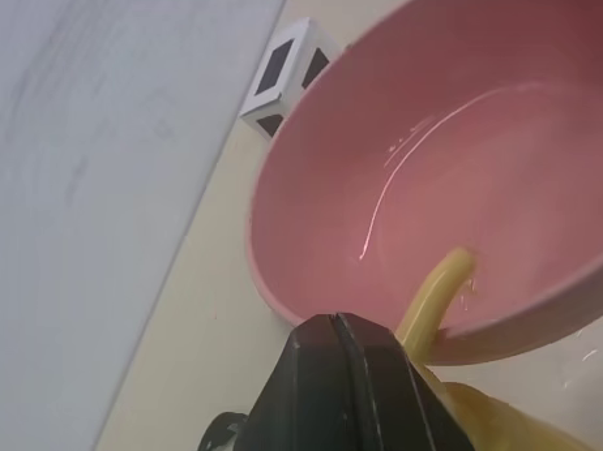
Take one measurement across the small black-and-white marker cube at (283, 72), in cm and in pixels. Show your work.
Physical size: about 11.8 cm
Endpoints: (245, 121), (318, 29)
Size in the image = sqrt((318 - 245)^2 + (121 - 29)^2) = 117 px
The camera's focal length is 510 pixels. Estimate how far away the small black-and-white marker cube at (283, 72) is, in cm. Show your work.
Depth = focal length * physical size / size in the image = 510 * 11.8 / 117 = 51.4 cm
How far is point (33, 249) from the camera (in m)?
0.556
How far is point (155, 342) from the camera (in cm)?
57.9
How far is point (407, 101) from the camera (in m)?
0.197
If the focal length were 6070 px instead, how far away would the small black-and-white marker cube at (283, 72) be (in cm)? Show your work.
Depth = focal length * physical size / size in the image = 6070 * 11.8 / 117 = 612.2 cm
